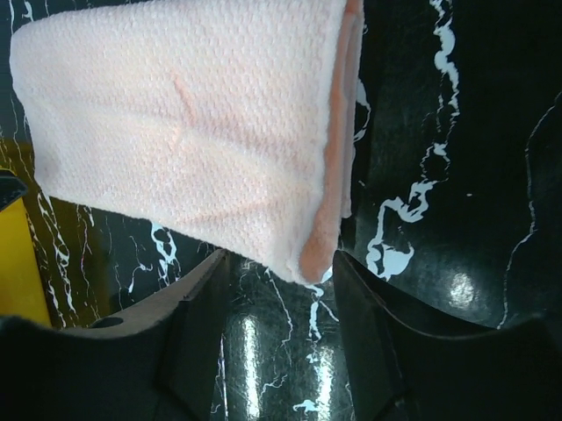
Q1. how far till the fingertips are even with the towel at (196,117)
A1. About 0.084 meters.

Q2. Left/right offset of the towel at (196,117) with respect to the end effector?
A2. 0.047 meters to the left.

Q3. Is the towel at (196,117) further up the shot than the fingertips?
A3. Yes.

